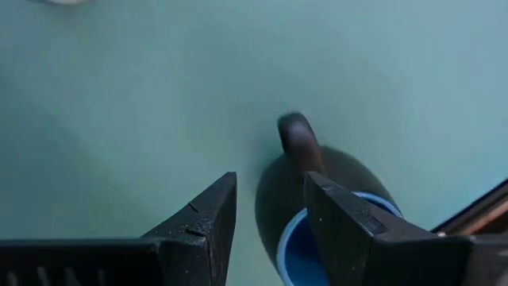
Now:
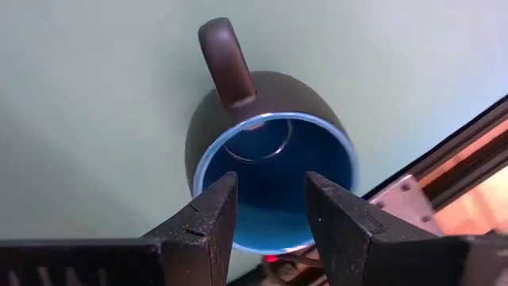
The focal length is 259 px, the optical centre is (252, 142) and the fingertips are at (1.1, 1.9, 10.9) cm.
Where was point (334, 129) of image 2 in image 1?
[387, 203]
